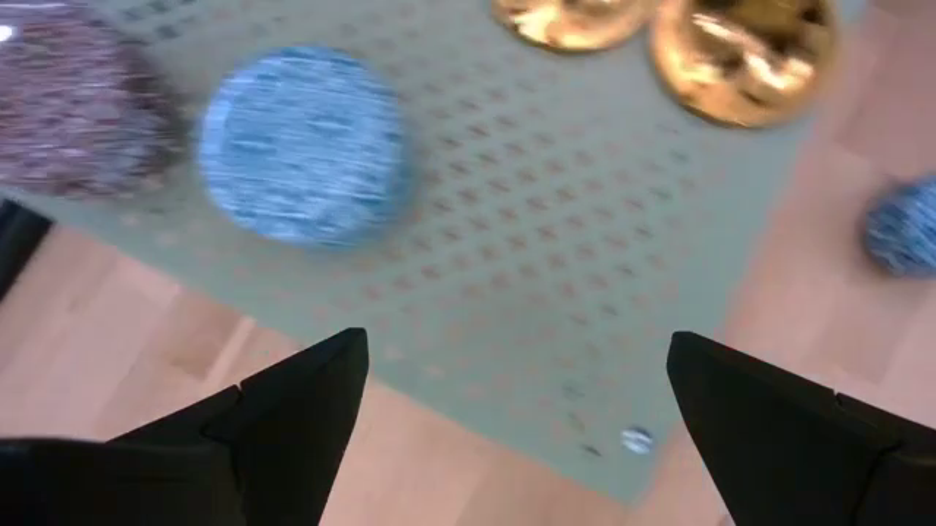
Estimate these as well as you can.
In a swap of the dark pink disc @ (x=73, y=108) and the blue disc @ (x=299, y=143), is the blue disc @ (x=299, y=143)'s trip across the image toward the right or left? left
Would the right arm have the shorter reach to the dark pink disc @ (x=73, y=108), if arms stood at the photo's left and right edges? no
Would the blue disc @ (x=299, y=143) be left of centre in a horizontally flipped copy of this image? no
